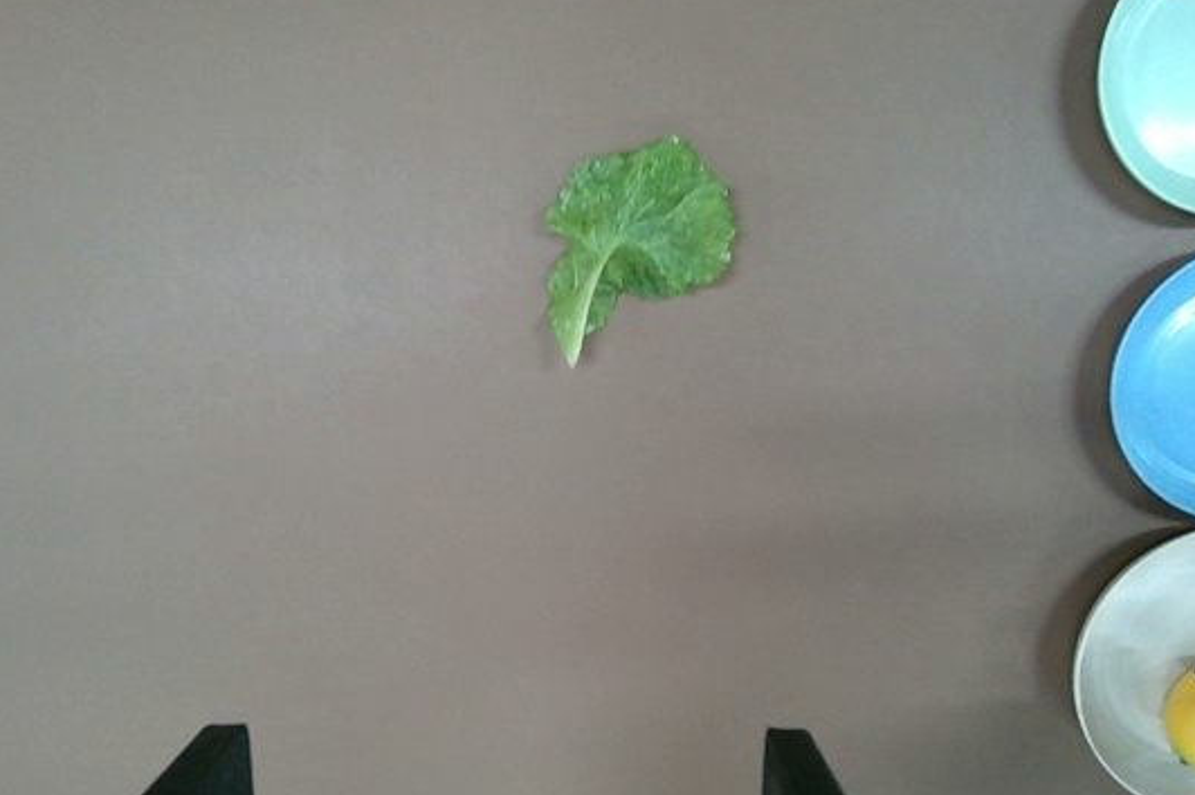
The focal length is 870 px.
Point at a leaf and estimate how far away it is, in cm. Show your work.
Pixel: (641, 216)
Edges: (548, 281), (718, 180)
Size in the image = sqrt((718 - 548)^2 + (281 - 180)^2) = 198 px
Real size: about 13.9 cm
Depth = focal length * real size / size in the image = 870 * 13.9 / 198 = 61.1 cm
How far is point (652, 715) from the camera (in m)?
0.675
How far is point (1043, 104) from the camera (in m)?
0.603
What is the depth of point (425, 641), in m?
0.676
